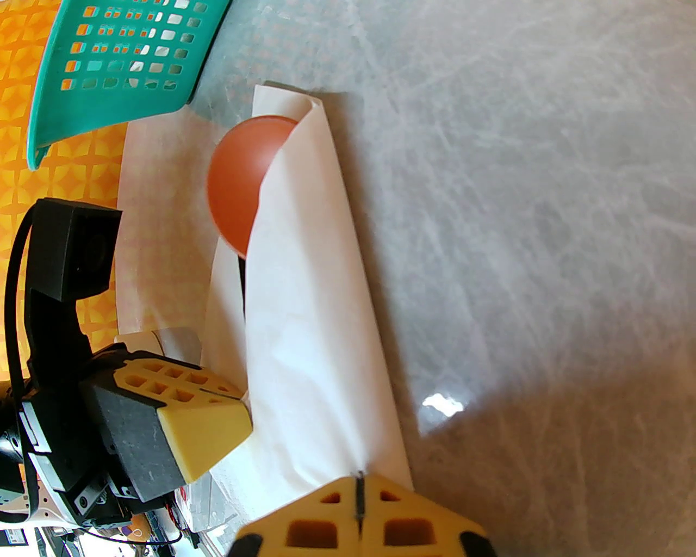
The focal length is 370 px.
[request] Depth check: is the point at <460, 304> in front of the point at <187, 78> from the camera's point of view? (Y/N)
[reply] Y.
[request] Give the depth of the point at <148, 63> relative to the camera. Answer in mm.
[reply] 144
[request] What's the range from the camera to the spoon bowl seen at <244, 174> in mm?
[reply] 94
[request] Not the pixel distance, the real one: how far is the spoon bowl seen at <244, 174> from the point at <147, 132> in mm?
[reply] 304
[request] Is the point at <147, 132> farther from the camera than the point at <398, 358>? (Y/N)
[reply] Y.
